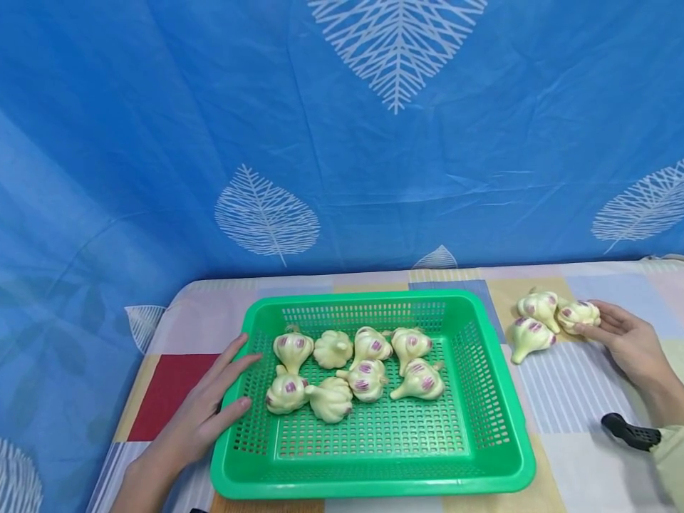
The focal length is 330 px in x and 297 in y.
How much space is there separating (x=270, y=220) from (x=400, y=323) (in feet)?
0.937

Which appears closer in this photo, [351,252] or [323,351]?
[323,351]

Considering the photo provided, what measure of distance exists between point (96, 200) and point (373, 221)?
0.399 metres

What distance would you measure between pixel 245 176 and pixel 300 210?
0.099 metres

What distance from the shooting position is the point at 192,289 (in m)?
0.664

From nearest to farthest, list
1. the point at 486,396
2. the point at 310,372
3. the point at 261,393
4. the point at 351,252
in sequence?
the point at 486,396 → the point at 261,393 → the point at 310,372 → the point at 351,252

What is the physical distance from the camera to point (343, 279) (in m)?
0.640

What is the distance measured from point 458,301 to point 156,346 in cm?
51.5

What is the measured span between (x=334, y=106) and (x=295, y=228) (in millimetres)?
241

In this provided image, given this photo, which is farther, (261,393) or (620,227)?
(620,227)

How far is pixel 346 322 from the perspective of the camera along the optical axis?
1.815 ft

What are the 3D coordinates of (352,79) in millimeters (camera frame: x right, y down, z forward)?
(12, -208, 352)

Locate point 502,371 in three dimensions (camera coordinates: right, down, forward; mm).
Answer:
(200, 160, 409)

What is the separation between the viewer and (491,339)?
432mm

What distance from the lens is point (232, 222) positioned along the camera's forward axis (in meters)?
0.549

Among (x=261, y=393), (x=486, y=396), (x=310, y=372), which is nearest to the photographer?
(x=486, y=396)

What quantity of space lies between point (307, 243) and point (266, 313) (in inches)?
6.51

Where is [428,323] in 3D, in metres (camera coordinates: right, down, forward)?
(0.145, 0.125, 0.553)

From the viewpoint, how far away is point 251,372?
45.8cm

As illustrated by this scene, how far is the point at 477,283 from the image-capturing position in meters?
0.619

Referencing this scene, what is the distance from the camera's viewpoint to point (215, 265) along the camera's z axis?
2.183ft

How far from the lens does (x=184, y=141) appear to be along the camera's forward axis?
1.373 ft

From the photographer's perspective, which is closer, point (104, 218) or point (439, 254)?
point (104, 218)
